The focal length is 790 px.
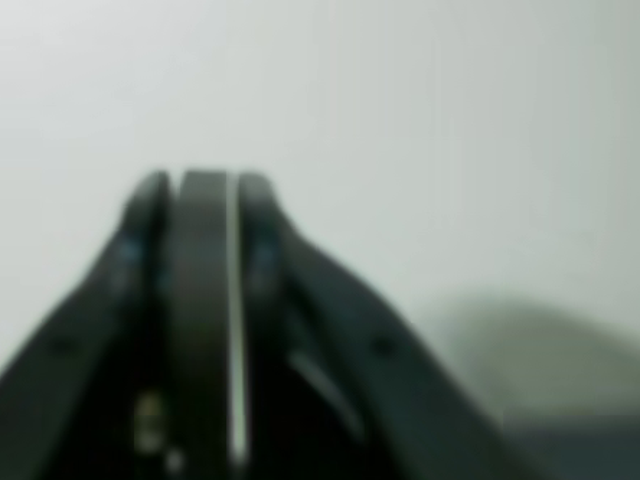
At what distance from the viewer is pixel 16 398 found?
7.3 cm

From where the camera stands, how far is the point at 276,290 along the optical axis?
0.094 metres

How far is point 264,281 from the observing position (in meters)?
0.095

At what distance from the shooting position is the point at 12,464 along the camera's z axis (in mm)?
64

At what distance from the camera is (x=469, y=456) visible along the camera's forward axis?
0.228 ft

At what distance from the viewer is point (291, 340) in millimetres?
92

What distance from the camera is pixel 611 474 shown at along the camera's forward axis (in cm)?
87.0

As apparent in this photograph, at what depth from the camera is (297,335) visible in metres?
0.092
